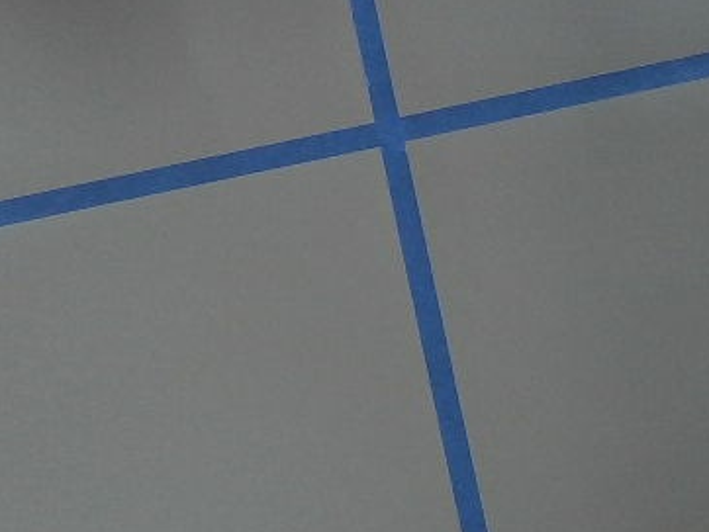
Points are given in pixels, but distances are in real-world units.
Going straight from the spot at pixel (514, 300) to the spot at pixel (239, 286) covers 10.9cm.
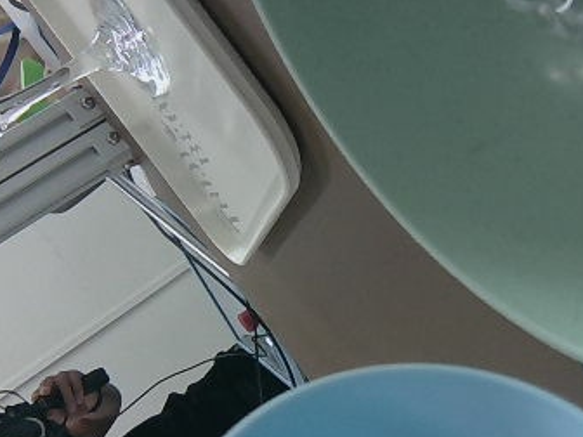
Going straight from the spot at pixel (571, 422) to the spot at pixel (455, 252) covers 4.1cm.
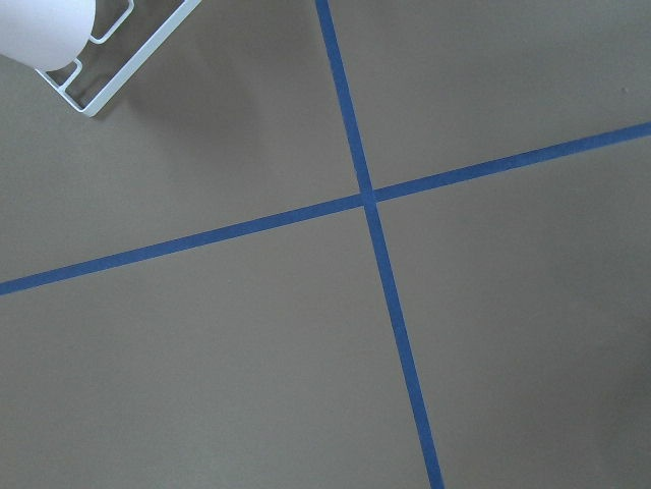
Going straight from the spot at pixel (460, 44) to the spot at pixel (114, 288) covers 33.7cm.
